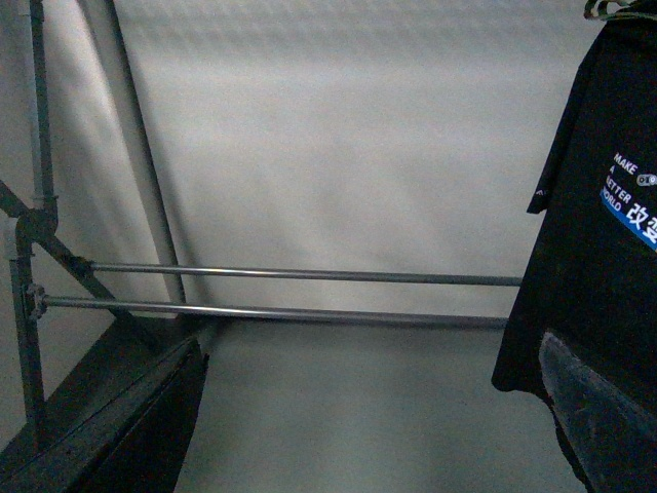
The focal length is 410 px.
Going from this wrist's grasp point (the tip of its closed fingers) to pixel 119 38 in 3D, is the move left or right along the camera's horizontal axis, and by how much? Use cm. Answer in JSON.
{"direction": "left", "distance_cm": 58.5}

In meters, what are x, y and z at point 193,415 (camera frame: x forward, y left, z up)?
(0.095, 0.031, -0.038)

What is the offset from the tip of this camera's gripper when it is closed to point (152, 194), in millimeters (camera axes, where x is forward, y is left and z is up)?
(1251, 593, 211)

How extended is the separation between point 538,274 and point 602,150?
23.7 cm

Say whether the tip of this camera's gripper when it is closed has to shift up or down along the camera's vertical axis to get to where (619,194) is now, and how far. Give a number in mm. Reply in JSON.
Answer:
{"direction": "up", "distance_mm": 103}

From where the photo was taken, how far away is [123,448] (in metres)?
0.07

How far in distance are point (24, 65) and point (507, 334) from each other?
4.001 feet

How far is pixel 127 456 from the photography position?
6.9 cm

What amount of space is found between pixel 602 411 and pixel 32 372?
4.008 ft

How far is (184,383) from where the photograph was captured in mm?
88

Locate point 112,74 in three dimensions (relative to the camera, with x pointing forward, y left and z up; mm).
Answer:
(1108, 592, 485)

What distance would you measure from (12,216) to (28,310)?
226mm

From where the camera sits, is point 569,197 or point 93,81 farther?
point 93,81

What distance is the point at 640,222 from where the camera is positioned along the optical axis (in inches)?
21.44

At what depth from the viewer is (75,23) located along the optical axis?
101.3 centimetres

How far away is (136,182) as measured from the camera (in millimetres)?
1256

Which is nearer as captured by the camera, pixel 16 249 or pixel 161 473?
pixel 161 473

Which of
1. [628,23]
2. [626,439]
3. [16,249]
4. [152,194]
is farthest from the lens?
[152,194]

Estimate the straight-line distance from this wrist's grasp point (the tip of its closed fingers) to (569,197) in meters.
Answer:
0.69

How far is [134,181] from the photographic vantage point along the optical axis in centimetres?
125.1

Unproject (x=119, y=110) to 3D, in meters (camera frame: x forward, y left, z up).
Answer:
(1.148, 0.592, 0.400)

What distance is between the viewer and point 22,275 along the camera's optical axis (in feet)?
3.06

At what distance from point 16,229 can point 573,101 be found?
3.673 ft

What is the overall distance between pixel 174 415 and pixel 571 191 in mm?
727

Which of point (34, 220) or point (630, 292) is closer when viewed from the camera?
point (630, 292)

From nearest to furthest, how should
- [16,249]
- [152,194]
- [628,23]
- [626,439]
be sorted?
[626,439] → [628,23] → [16,249] → [152,194]

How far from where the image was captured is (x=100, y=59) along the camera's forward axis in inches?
41.75
